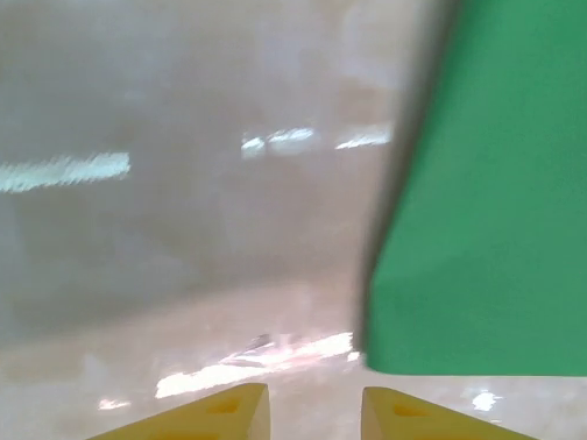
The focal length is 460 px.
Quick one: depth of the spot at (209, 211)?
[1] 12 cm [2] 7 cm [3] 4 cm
[1]
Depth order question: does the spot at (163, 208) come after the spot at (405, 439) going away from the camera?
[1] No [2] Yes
[2]
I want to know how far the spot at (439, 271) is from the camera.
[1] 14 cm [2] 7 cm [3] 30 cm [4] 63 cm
[1]
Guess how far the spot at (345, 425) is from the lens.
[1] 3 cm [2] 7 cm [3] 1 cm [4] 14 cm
[4]
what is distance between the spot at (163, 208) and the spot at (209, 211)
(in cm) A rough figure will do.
1 cm
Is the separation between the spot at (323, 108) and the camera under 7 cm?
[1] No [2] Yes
[1]
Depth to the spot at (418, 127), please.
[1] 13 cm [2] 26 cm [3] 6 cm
[1]
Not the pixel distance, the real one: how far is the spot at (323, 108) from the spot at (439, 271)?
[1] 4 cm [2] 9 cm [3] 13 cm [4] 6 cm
[4]
